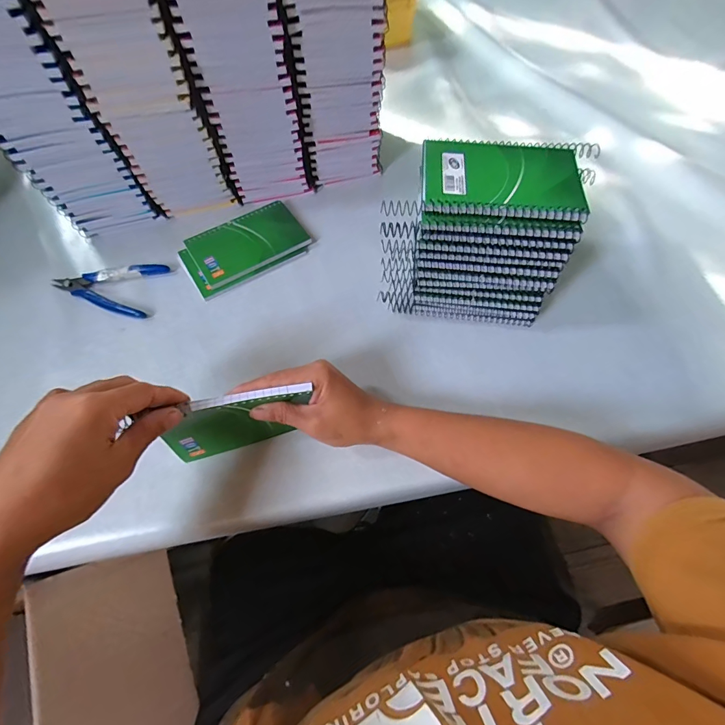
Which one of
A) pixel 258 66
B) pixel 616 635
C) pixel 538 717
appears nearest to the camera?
pixel 538 717

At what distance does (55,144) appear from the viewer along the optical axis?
37.5cm

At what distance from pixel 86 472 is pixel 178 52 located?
0.36 metres

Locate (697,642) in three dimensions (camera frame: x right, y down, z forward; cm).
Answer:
(17.7, 14.8, 20.0)

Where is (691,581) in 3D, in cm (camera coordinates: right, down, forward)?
(18.8, 12.5, 21.6)

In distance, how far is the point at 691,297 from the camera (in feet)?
1.36

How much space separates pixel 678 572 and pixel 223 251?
0.48 meters

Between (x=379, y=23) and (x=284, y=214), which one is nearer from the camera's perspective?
(x=379, y=23)

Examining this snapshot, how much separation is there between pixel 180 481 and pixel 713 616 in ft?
1.25

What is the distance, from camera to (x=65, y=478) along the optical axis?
20.9cm

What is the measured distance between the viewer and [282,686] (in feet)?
1.16

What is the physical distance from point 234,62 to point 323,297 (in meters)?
0.23

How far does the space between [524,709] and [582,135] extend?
0.67m

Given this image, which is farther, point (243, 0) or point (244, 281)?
point (244, 281)

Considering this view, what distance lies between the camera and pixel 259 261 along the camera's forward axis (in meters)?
0.45

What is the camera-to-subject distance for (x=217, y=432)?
0.34 metres

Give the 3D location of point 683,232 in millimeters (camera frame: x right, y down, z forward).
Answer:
(406, -165, 480)

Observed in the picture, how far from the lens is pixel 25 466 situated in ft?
0.68

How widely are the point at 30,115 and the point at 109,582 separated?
0.50m

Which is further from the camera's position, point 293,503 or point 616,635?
point 293,503

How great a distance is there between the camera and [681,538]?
229 millimetres

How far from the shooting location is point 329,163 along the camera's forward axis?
0.49m

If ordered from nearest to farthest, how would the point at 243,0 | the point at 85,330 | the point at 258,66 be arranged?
the point at 243,0 < the point at 258,66 < the point at 85,330
